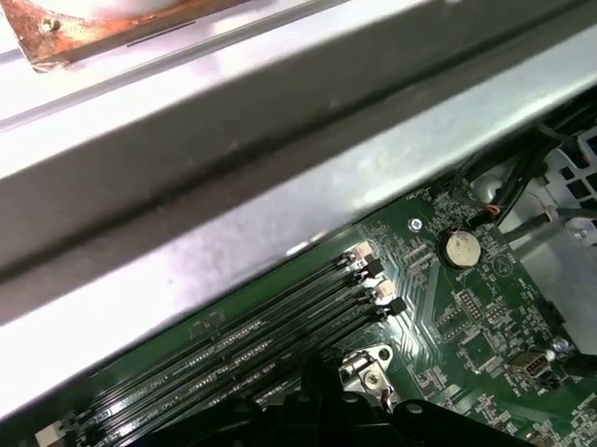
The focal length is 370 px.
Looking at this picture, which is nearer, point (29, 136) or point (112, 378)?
point (112, 378)

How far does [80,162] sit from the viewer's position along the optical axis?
33 millimetres

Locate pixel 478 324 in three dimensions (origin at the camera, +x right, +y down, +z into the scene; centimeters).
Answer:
(9.6, 5.1, 19.5)

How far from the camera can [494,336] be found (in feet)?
0.640

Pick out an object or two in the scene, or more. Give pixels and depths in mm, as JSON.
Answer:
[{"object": "coin battery", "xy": [459, 248], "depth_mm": 197}]

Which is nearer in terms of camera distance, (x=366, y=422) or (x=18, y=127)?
(x=366, y=422)

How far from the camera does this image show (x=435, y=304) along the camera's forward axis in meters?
0.194

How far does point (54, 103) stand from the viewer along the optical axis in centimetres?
20.7

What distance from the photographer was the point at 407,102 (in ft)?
0.136

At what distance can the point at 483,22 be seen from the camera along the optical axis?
0.145 ft

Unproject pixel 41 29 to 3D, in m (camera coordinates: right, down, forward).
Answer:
(-0.146, -0.114, 0.208)

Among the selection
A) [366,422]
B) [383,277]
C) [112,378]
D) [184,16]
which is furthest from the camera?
[184,16]

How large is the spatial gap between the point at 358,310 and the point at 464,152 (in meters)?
0.152

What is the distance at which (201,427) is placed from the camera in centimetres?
8.4

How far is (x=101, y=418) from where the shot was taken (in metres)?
0.158

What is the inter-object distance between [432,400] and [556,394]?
7.0 cm

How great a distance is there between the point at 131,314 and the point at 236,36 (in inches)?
9.49

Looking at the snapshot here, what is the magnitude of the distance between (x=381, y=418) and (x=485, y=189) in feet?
0.605
